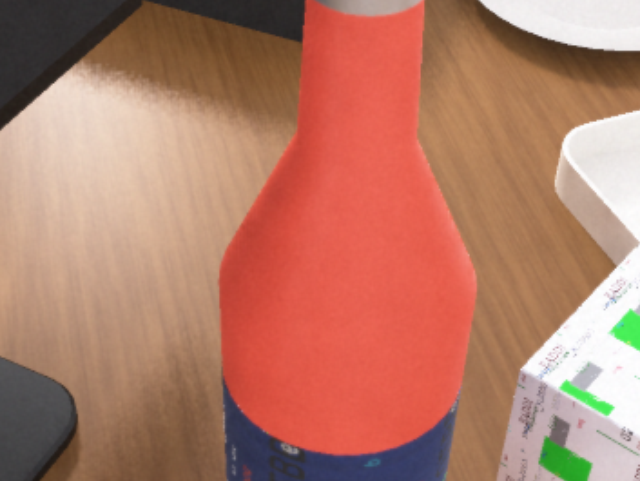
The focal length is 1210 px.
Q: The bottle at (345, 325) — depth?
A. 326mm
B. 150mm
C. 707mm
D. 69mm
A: A
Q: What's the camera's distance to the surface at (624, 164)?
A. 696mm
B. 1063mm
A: A
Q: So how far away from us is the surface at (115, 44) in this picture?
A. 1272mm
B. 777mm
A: B
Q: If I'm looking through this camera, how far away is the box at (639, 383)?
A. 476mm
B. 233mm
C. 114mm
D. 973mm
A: A
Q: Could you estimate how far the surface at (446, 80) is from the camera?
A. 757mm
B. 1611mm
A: A
